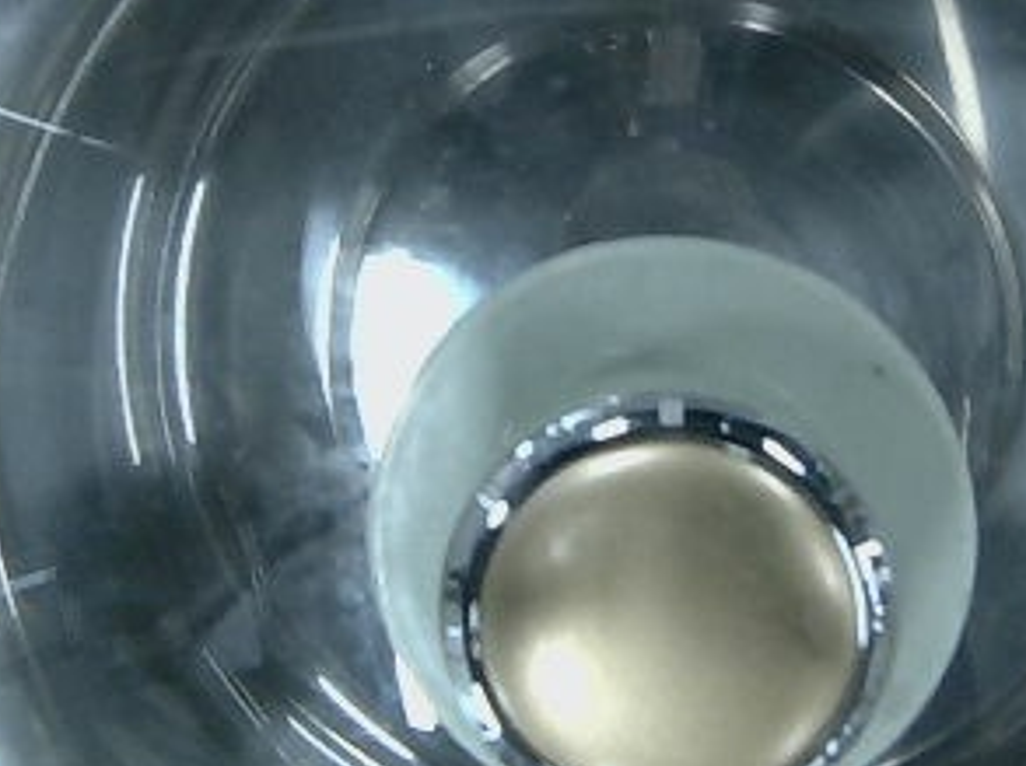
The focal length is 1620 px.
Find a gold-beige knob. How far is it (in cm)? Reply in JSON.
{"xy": [667, 620], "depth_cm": 15.6}
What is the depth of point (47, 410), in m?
0.23
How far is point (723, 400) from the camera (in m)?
0.16
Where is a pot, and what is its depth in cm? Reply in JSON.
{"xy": [691, 253], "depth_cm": 17.9}
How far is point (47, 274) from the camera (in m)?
0.23
